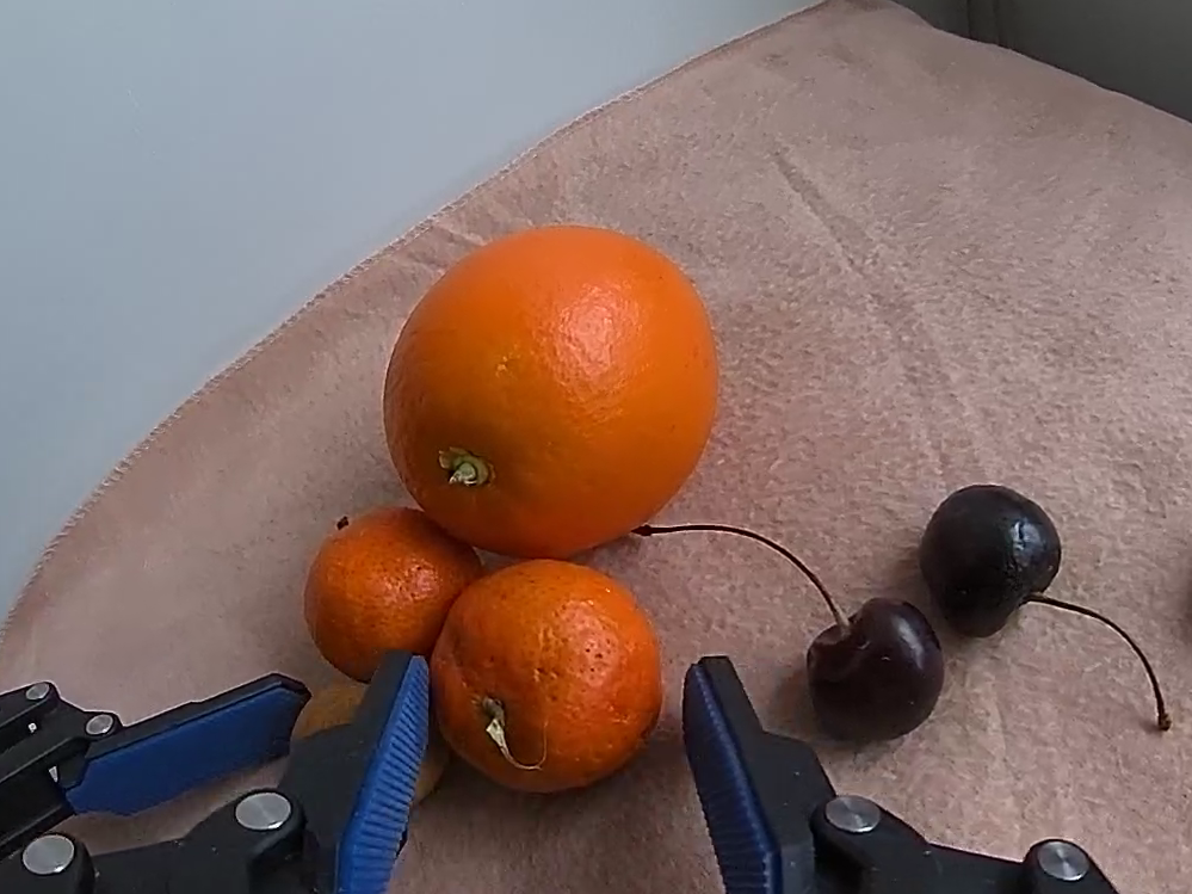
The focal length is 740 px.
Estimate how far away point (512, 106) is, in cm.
23.0
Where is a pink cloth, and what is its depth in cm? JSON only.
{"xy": [963, 263], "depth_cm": 16.9}
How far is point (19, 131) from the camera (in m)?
0.140
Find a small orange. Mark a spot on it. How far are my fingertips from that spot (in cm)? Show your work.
Where the fingertips would meet: pixel (555, 690), depth ≈ 12.9 cm
Small orange: pixel (545, 661), depth ≈ 11.1 cm
Forward = object depth − fingertip depth = 11.1 − 12.9 = -1.8 cm
Right of the fingertips ≈ -0.2 cm
Down from the fingertips ≈ -1.0 cm
Straight-line distance = √(forward² + right² + down²) = √((-1.8)² + (-0.2)² + (-1.0)²) = 2.1 cm
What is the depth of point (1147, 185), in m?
0.161
